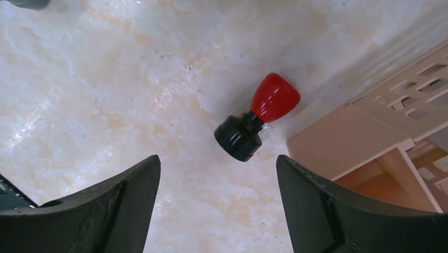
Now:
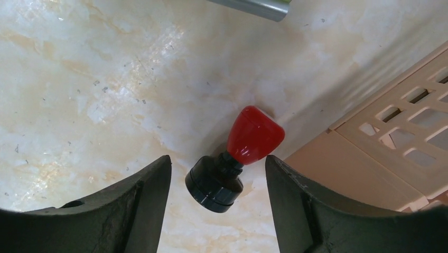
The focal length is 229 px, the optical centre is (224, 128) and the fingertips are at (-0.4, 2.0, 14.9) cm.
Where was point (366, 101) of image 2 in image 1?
[384, 79]
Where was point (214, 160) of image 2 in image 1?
[239, 118]
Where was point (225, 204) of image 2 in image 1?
[247, 154]
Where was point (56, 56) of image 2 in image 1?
[131, 30]
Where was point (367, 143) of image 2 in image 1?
[377, 110]
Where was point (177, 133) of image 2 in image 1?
[213, 96]
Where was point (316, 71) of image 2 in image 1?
[337, 49]
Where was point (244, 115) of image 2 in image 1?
[267, 80]
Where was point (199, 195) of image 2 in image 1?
[227, 144]
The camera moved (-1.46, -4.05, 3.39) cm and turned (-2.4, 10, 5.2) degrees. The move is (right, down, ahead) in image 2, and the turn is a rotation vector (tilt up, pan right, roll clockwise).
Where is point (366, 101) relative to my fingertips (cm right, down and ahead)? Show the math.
Same point in image 1: (384, 79)
Lens distortion: small
Without the rotation = (384, 79) rotated by (2.4, -10, -5.2) degrees = (327, 63)
Parallax in x = 327 - 366 = -39 px
Pixels from centre = 327 - 224 = 103 px
Depth = (focal length · move right - pixels from centre · move ahead) / parallax = (229 · (-1.46) - 103 · 3.39) / (-39) = (-334.34 - 349.17) / (-39) = -683.51 / (-39) = 17.5 cm
Right of the camera ≈ 11.0 cm
Down from the camera ≈ -2.1 cm
From the fingertips = (right, down, depth) - fingertips = (11.0, -2.1, 17.5) - (-0.4, 2.0, 14.9) = (11.4, -4.1, 2.6) cm
Between the fingers? no
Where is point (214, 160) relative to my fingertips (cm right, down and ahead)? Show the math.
Same point in image 1: (239, 118)
Lens distortion: small
Without the rotation = (239, 118) rotated by (2.4, -10, -5.2) degrees = (198, 109)
Parallax in y = 109 - 160 = -51 px
Pixels from centre = 109 - 128 = -19 px
Depth = (focal length · move down - pixels from centre · move ahead) / parallax = (229 · (-4.05) - (-19) · 3.39) / (-51) = (-927.45 - (-64.41)) / (-51) = -863.04 / (-51) = 16.9 cm
Right of the camera = (x - centre x) · depth / focal length = (214 - 224) · 16.9 / 229 = -0.7 cm
Down from the camera = (y - centre y) · depth / focal length = (160 - 128) · 16.9 / 229 = 2.4 cm
From the fingertips = (right, down, depth) - fingertips = (-0.7, 2.4, 16.9) - (-0.4, 2.0, 14.9) = (-0.3, 0.4, 2.0) cm
Between the fingers? maybe
